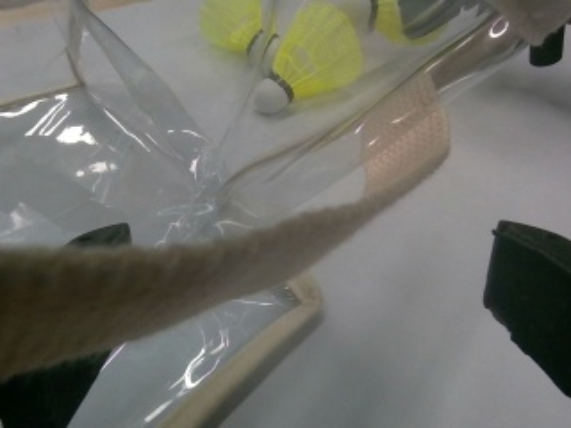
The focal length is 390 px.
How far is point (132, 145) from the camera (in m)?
0.247
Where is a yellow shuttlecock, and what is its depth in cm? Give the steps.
Pixel: (316, 66)
Endpoints: (289, 28), (315, 93)
Span in the image = √((315 − 289)² + (93 − 28)²) = 70 px
True span ≈ 5.0 cm
Distance = focal length × true span ÷ span in the image = 390 × 5.0 ÷ 70 = 27.9 cm
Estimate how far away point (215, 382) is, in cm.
14.1
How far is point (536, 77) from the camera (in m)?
0.369
